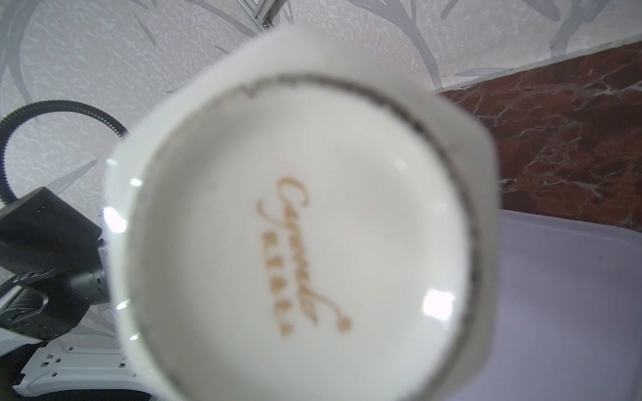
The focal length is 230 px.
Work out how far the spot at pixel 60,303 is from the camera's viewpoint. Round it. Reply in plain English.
Depth: 23 cm.
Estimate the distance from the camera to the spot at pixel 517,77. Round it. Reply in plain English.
Depth: 39 cm.
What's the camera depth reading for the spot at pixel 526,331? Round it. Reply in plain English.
23 cm, roughly.
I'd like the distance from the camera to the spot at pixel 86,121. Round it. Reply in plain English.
Its depth is about 55 cm.
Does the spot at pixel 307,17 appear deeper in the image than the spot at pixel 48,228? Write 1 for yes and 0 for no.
1
